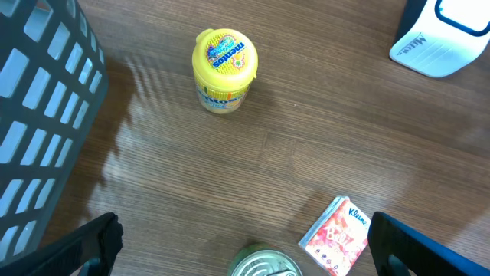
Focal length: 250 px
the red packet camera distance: 10.0 inches.
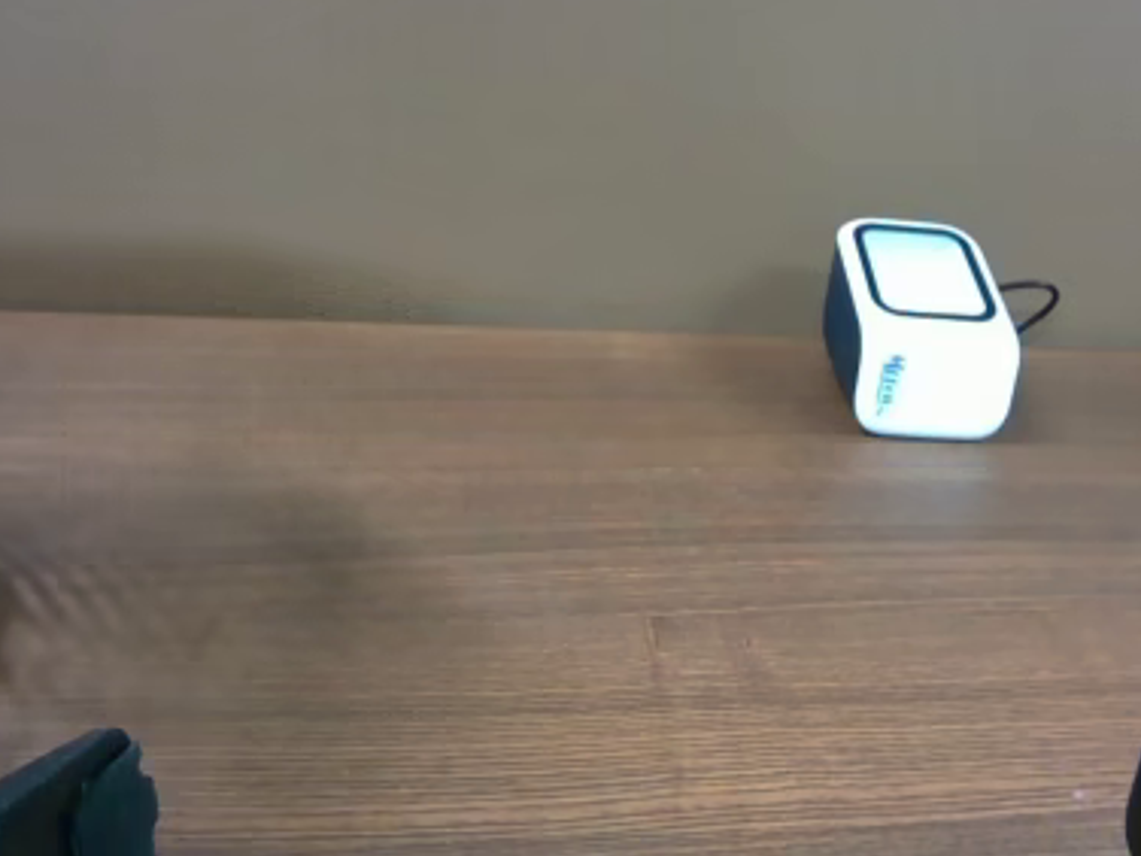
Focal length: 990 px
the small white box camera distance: 20.6 inches.
